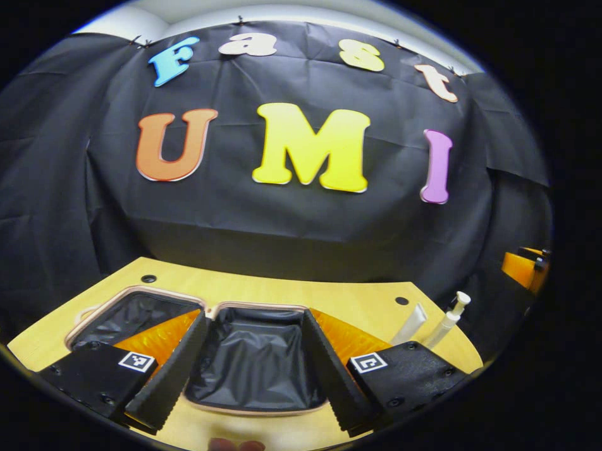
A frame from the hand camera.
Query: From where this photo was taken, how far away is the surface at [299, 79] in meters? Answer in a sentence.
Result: The surface at [299, 79] lies at roughly 0.47 metres from the camera.
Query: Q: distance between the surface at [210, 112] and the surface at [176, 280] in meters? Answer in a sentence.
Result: The distance from the surface at [210, 112] to the surface at [176, 280] is 0.59 metres.
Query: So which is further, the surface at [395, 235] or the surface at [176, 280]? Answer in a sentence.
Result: Of the surface at [395, 235] and the surface at [176, 280], the camera is farther from the surface at [395, 235].
